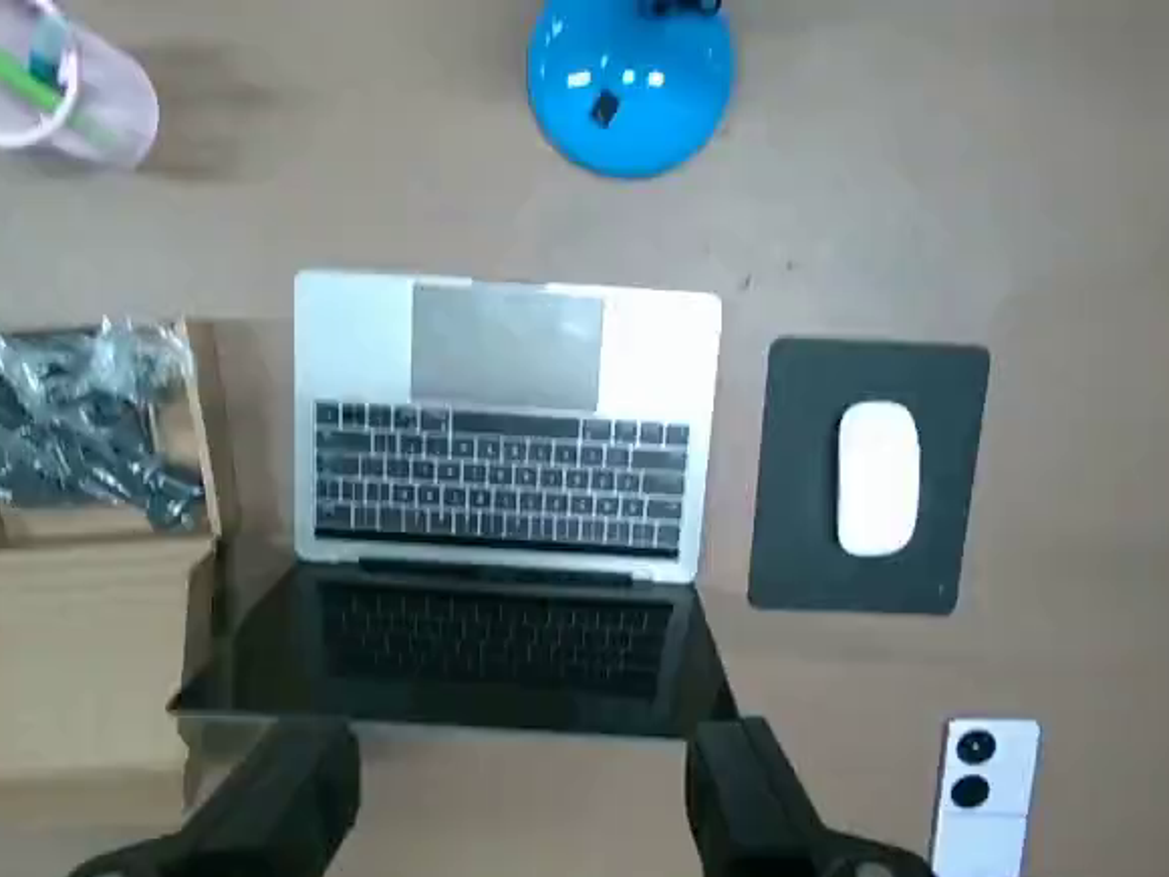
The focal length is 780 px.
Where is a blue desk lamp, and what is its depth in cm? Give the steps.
Location: (629, 75)
Edges: (529, 88), (732, 88)
Size in pixels = 732 - 529 = 203 px
Real size ≈ 13.7 cm
Distance = focal length · real size / size in pixels = 780 · 13.7 / 203 = 52.6 cm
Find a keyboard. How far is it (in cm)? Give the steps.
Location: (432, 474)
Edges: (316, 468), (684, 491)
Size in pixels = √((684 - 316)² + (491 - 468)²) = 369 px
Real size ≈ 27.4 cm
Distance = focal length · real size / size in pixels = 780 · 27.4 / 369 = 57.9 cm
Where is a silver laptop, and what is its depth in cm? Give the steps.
Location: (502, 424)
Edges: (294, 414), (710, 439)
Size in pixels = √((710 - 294)² + (439 - 414)²) = 417 px
Real size ≈ 30.6 cm
Distance = focal length · real size / size in pixels = 780 · 30.6 / 417 = 57.2 cm
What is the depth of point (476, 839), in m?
0.642
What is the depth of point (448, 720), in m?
0.404
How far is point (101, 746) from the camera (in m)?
0.530
